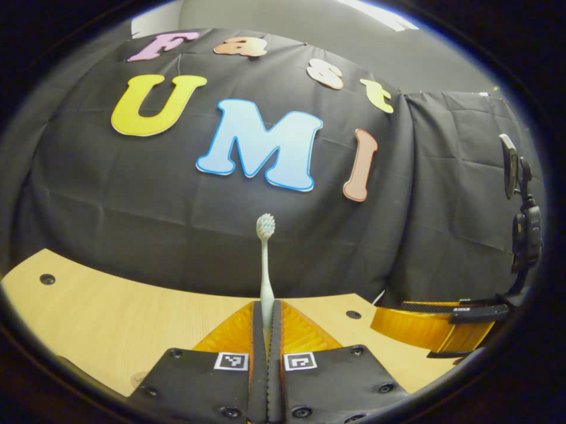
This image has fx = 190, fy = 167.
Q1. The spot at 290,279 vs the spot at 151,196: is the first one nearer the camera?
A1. no

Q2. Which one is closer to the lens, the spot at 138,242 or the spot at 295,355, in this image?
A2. That's the spot at 295,355.

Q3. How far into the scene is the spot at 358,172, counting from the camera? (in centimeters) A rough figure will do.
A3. Approximately 78 centimeters.

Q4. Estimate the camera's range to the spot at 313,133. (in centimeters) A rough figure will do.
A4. It's 71 centimeters away.

